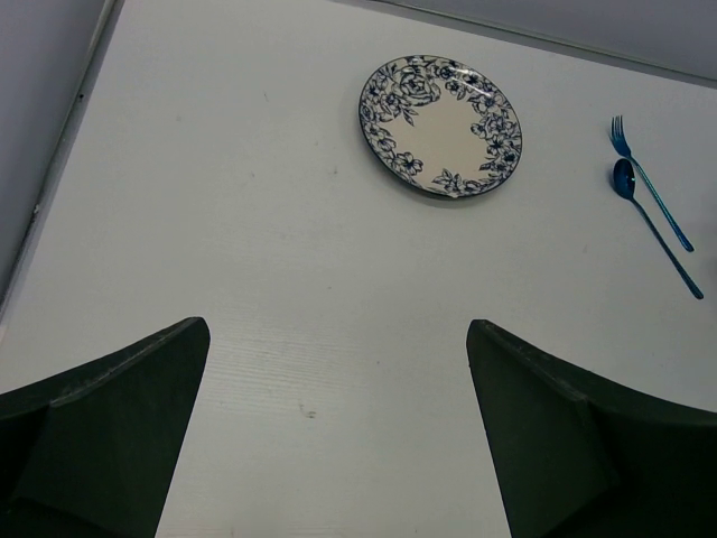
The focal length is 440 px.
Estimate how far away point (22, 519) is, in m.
0.070
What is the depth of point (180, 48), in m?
0.535
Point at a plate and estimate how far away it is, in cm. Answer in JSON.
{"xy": [439, 123], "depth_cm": 56.0}
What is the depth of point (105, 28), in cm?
53.9
